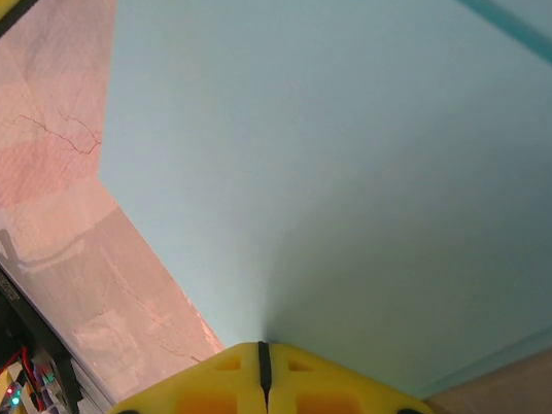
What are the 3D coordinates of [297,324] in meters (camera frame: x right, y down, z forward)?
(0.004, 0.024, 0.083)

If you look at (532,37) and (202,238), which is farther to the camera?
(202,238)

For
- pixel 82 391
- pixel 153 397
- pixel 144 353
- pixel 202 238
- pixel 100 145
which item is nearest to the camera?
pixel 153 397

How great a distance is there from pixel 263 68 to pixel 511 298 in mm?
48

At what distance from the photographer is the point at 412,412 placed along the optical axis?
0.061 metres

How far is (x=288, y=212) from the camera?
0.073m

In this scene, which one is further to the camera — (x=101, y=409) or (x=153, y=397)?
(x=101, y=409)

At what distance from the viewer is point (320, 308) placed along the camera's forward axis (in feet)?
0.250

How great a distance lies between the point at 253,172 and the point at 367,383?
43 mm

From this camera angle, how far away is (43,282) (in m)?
0.240

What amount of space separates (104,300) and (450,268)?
151 millimetres

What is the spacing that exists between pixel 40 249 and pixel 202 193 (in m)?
0.169

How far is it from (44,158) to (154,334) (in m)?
0.081

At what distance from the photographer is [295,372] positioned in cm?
7.4

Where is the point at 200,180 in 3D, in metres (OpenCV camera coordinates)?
(-0.017, -0.006, 0.088)

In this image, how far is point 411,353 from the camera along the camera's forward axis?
2.58 inches

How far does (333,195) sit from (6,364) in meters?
0.350

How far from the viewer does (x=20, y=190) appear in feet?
0.653

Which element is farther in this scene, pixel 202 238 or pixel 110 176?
pixel 110 176

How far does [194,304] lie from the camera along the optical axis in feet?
0.367

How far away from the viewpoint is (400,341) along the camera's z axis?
66 mm

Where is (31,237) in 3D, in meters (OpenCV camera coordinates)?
(-0.136, 0.017, 0.218)

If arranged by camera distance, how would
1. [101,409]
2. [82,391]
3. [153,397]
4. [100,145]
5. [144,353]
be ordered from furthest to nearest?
[82,391], [101,409], [144,353], [100,145], [153,397]
